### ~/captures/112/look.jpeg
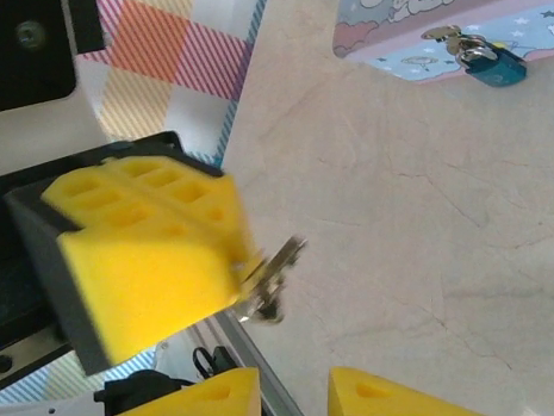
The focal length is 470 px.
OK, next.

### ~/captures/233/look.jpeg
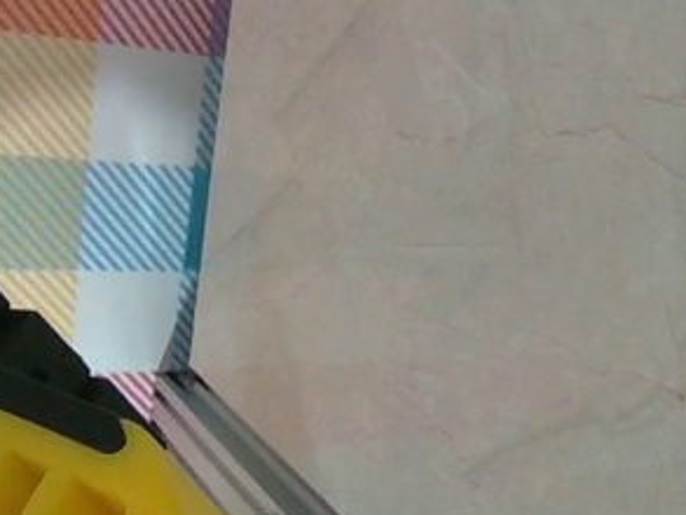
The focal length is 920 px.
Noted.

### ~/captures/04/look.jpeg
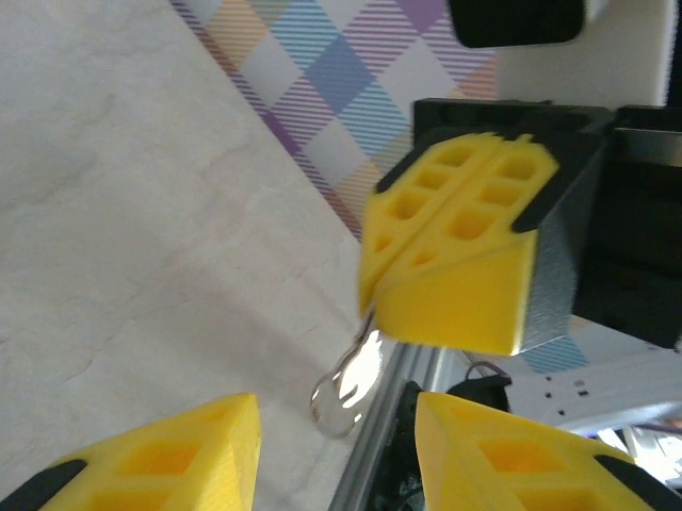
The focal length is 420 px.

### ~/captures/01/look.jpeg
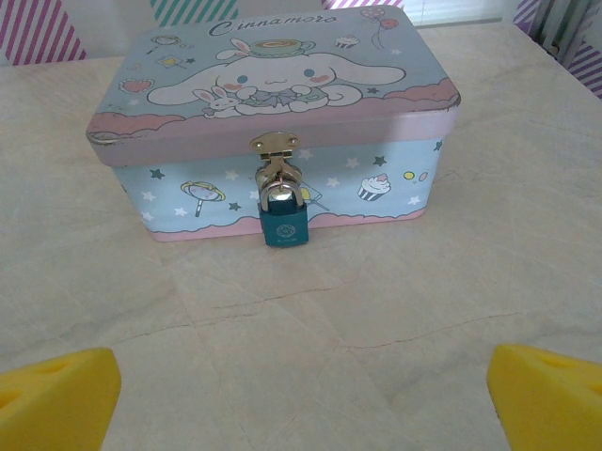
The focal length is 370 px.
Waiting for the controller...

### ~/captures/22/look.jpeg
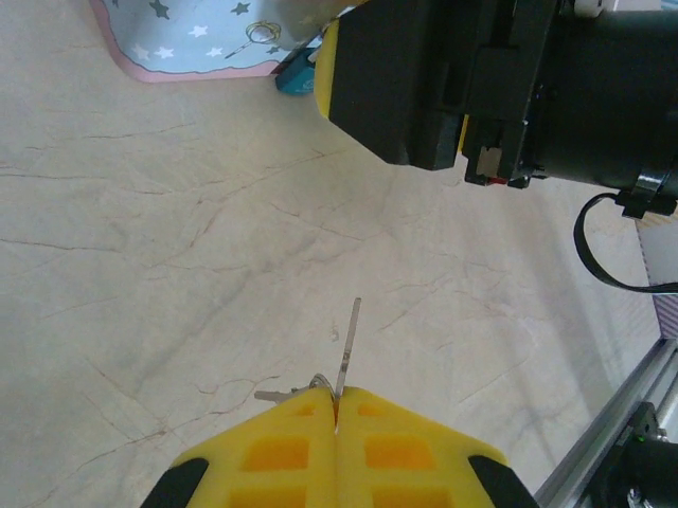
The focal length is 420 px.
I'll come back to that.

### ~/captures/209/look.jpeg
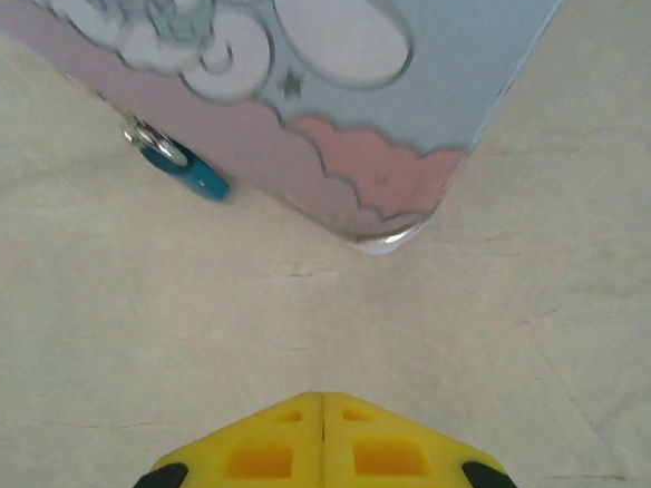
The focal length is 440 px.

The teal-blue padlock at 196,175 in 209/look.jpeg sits 14.3 centimeters from the camera.
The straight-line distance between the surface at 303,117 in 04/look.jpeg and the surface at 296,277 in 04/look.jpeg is 32.7 centimeters.
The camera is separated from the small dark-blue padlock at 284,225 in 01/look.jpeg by 19.9 centimeters.
